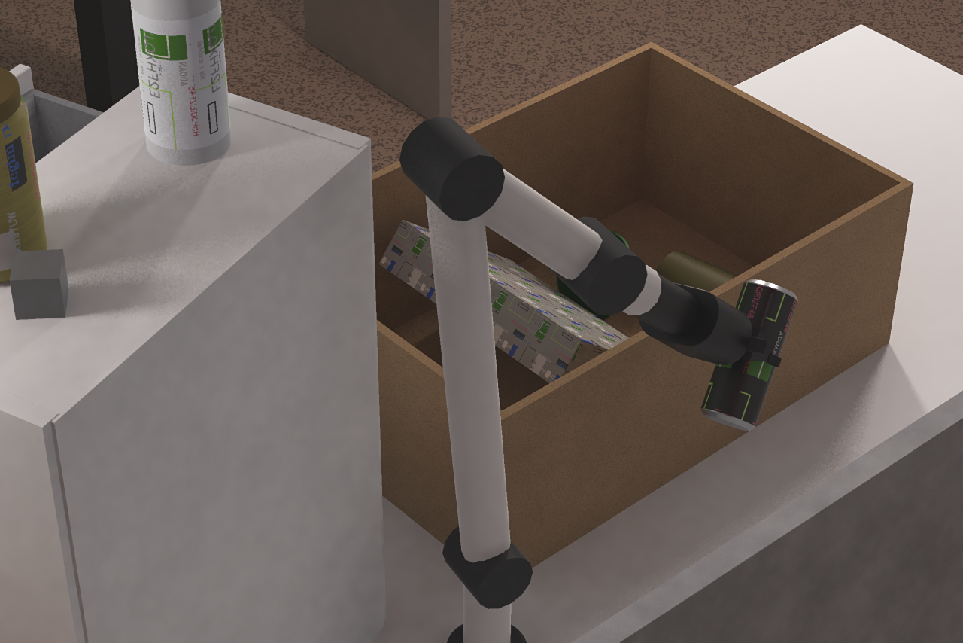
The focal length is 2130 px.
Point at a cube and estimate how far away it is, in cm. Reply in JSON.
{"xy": [39, 284], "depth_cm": 153.4}
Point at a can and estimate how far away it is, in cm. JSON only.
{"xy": [745, 377], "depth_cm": 195.2}
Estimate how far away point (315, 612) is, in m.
1.929
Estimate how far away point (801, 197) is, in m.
2.432
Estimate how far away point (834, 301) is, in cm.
230.5
